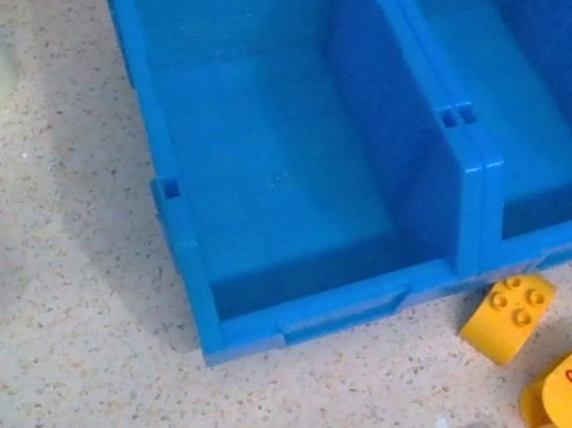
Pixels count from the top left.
width of the yellow block at pixel (503, 321) ... 3 cm
camera depth of the yellow block at pixel (503, 321) ... 36 cm
length (the yellow block at pixel (503, 321)) ... 6 cm
spatial distance the blue tray at pixel (416, 93) to the yellow block at pixel (503, 321) ... 14 cm
